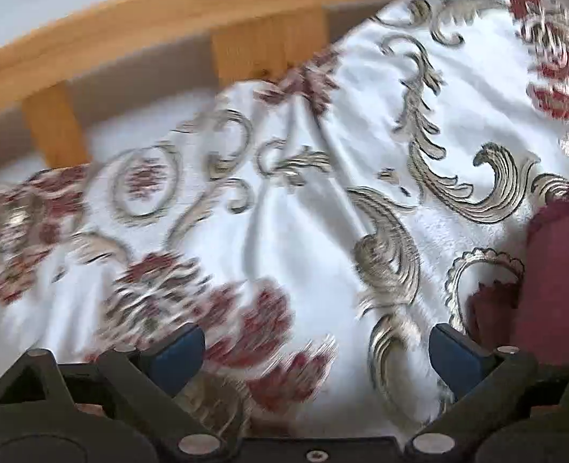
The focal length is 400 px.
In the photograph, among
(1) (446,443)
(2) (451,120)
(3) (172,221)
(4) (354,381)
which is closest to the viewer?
(1) (446,443)

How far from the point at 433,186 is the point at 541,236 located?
76 millimetres

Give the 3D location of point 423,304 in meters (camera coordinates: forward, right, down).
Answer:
(0.205, 0.075, 0.040)

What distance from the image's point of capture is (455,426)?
0.063m

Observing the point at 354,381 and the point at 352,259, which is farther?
the point at 352,259

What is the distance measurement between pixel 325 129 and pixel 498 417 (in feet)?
0.798

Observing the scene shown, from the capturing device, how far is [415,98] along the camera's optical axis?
0.266m

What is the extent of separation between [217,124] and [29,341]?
0.228 meters

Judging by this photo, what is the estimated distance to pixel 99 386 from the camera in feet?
0.280

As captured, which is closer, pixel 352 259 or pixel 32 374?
pixel 32 374

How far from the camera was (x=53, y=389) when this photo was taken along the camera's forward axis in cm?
7.4

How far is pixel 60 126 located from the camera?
12.53 inches

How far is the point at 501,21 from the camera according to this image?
0.253m

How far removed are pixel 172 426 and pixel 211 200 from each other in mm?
225

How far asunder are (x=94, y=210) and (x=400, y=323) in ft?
0.778

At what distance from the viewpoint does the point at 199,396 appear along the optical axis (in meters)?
0.187

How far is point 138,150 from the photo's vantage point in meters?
0.329

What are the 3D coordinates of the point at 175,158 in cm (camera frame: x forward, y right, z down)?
(31.5, -9.0, -5.9)

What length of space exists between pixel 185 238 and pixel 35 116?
0.199 metres

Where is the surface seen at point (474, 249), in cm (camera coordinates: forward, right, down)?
(21.6, 11.1, 1.0)

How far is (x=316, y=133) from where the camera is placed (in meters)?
0.275

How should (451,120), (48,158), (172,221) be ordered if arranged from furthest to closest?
(48,158), (172,221), (451,120)

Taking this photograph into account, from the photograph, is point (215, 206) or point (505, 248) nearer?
point (505, 248)
